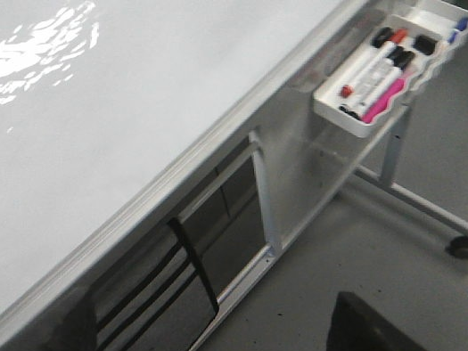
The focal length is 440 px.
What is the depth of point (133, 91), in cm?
33.4
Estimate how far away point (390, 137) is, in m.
1.012
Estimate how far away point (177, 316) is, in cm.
56.5
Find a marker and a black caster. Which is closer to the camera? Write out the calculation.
Marker: pixel (388, 46), depth ≈ 59.8 cm
Black caster: pixel (463, 248), depth ≈ 110.0 cm
Depths: 59.8 < 110.0
Closer to the camera: marker
